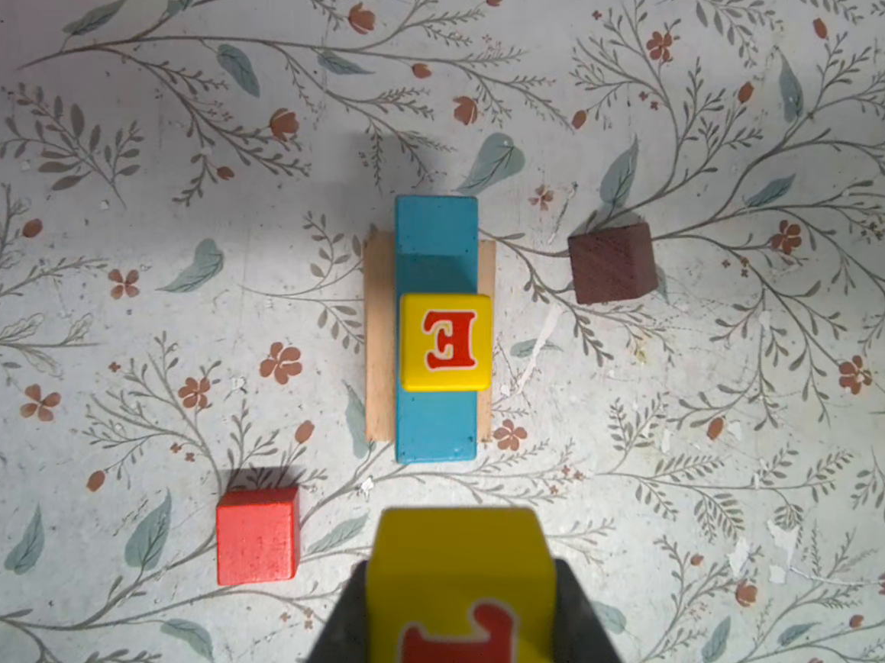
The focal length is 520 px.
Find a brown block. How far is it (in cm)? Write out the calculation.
Pixel: (614, 269)
Opposite edges: (572, 271), (653, 258)
Span in pixels = sqrt((653 - 572)^2 + (271 - 258)^2) = 82 px
Actual span: about 3.5 cm
Distance = focal length * actual span / span in pixels = 520 * 3.5 / 82 = 22.2 cm
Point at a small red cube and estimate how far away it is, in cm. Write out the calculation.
Pixel: (257, 552)
Opposite edges: (217, 537), (298, 534)
Span in pixels = sqrt((298 - 217)^2 + (537 - 534)^2) = 81 px
Actual span: about 3.1 cm
Distance = focal length * actual span / span in pixels = 520 * 3.1 / 81 = 19.9 cm
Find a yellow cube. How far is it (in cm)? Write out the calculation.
Pixel: (461, 571)
Opposite edges: (369, 629), (552, 627)
Span in pixels = sqrt((552 - 369)^2 + (629 - 627)^2) = 183 px
Actual span: about 2.8 cm
Distance = focal length * actual span / span in pixels = 520 * 2.8 / 183 = 8.0 cm
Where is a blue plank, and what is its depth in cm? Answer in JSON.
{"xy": [436, 263], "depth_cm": 18.3}
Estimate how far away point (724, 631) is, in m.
0.254
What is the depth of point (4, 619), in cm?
20.5
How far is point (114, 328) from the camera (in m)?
0.208
